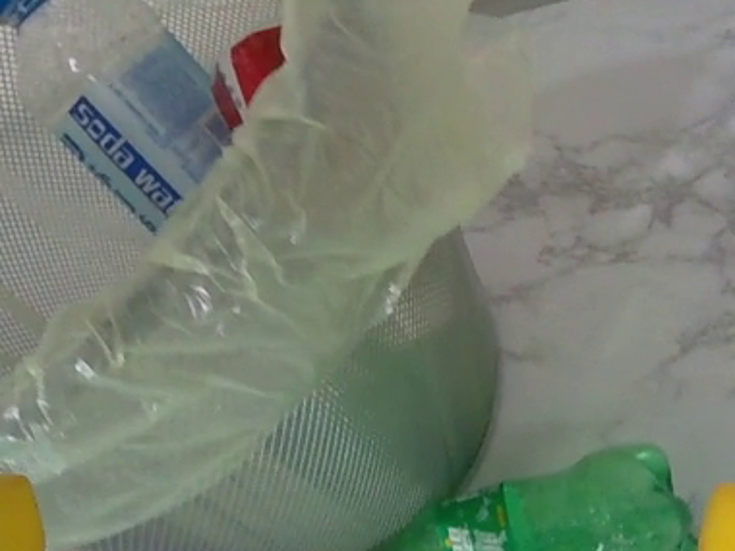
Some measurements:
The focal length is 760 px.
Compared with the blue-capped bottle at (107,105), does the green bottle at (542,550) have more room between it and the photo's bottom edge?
No.
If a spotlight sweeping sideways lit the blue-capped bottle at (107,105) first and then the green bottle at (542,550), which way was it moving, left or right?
Right.
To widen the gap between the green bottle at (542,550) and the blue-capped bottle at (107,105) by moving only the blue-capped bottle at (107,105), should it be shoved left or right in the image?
Left.
